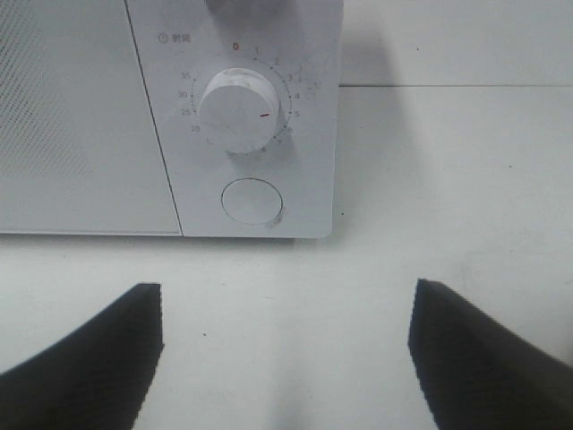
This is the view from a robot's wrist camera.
[request] Could you estimate how far the round button at <252, 200> is from the camera in centimeters?
[reply] 25.6
[request] Point <529, 373> closer than point <264, 194>?
[reply] Yes
[request] Estimate the distance from the camera to point <291, 413>. I need it in centimeters.
[reply] 21.0
[request] What's the camera depth reading for point <64, 390> in centimeters?
[reply] 7.0
[request] Tell me which of point <52, 196> and point <78, 417> is more distant from the lens.
[reply] point <52, 196>
